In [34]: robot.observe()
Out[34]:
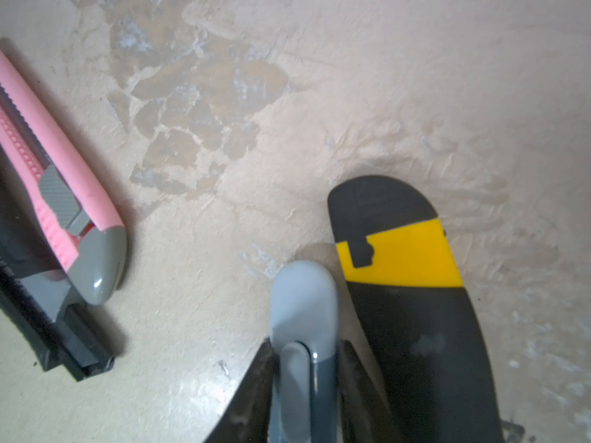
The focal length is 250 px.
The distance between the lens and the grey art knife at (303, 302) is 88 mm.
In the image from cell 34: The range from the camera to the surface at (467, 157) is 98 mm.
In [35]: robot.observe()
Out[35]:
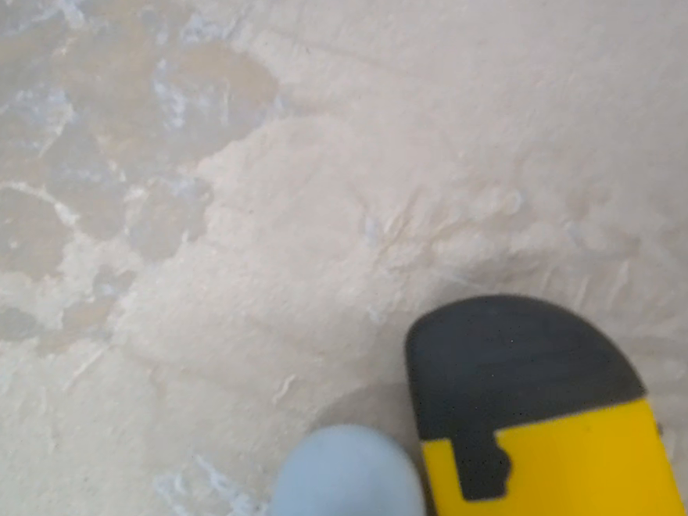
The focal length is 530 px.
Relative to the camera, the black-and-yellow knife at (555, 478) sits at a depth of 79 mm.
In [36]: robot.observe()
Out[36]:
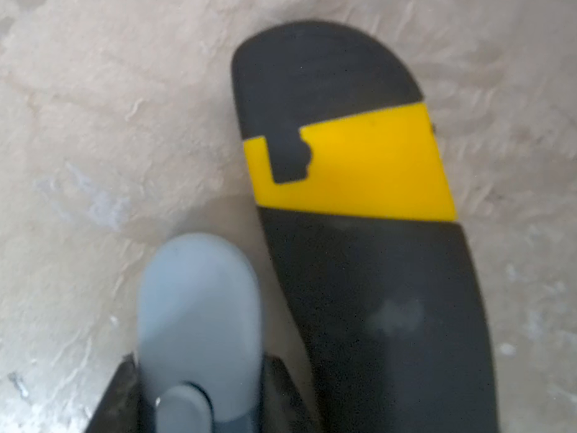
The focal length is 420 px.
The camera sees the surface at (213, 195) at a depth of 101 mm.
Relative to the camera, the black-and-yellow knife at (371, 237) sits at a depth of 88 mm.
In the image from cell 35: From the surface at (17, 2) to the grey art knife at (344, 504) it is 125 mm.
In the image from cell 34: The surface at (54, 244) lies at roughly 122 mm from the camera.
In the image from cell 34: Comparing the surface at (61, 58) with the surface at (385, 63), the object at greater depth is the surface at (61, 58).
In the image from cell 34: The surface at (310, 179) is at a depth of 111 mm.
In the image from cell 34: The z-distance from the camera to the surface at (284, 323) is 88 mm.
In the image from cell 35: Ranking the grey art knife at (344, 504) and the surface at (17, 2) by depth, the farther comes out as the surface at (17, 2).
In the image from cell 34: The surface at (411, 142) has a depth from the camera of 103 mm.
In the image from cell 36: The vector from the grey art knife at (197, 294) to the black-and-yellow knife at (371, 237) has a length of 37 mm.
